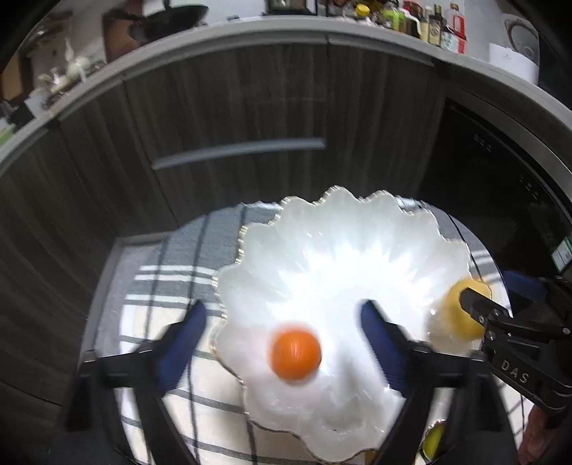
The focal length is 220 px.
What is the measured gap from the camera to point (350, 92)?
502 mm

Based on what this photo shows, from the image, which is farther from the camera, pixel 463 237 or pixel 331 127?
pixel 331 127

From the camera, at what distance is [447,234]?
295mm

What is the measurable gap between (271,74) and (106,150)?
60.9cm

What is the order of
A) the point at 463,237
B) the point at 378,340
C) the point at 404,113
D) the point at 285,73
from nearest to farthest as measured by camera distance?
1. the point at 378,340
2. the point at 463,237
3. the point at 285,73
4. the point at 404,113

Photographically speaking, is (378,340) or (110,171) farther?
(110,171)

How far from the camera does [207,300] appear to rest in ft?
0.815

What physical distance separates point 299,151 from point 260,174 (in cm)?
15.2

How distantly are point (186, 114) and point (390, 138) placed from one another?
2.149 ft

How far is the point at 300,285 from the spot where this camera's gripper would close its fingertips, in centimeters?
12.2

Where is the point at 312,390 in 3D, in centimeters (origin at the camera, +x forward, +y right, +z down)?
(17.3, 2.8, 13.9)

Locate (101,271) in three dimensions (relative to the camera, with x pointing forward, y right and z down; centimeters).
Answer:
(73.4, -82.2, 12.7)

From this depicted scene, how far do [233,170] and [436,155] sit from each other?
2.327 feet

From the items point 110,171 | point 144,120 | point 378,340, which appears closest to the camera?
point 378,340

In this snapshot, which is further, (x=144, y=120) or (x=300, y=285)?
(x=144, y=120)

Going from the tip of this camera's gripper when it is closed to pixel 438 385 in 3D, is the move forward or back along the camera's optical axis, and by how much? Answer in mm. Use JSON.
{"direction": "back", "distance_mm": 82}

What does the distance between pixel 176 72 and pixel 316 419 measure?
29.41 inches

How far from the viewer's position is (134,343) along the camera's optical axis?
8.14 inches

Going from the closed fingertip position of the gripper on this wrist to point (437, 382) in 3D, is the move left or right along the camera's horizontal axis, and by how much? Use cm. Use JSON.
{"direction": "right", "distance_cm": 5.3}

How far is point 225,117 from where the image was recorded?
54.9cm

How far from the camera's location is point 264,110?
545 millimetres

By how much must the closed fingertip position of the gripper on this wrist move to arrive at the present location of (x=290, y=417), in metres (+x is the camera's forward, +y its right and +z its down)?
(0.005, 0.006, 0.105)

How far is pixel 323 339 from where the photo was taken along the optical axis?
21.4 centimetres

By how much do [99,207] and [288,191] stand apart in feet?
2.745

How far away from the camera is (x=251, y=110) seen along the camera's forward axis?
0.541 m

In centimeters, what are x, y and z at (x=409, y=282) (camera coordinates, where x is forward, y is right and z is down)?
(24.0, 15.9, 5.0)

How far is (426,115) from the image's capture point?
531mm
